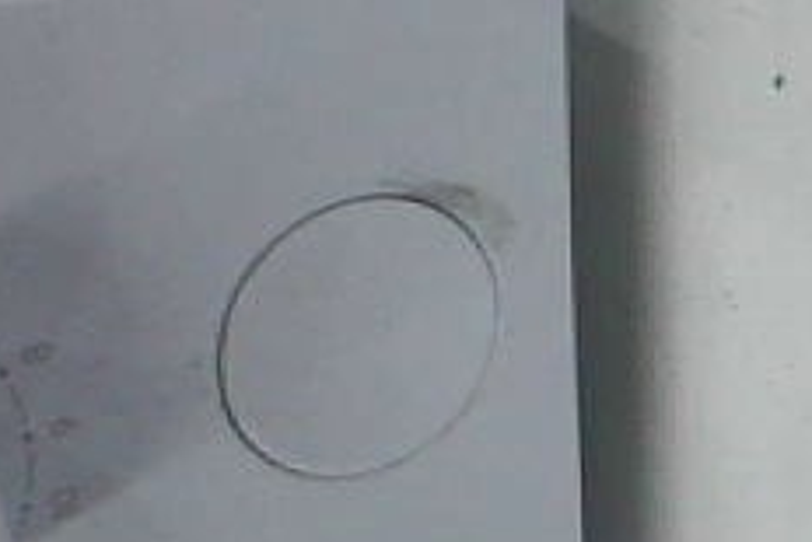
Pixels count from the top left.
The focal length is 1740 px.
- How wide is the round button at (x=358, y=337) from the gripper's point of view? Round it.
- About 0.03 m.
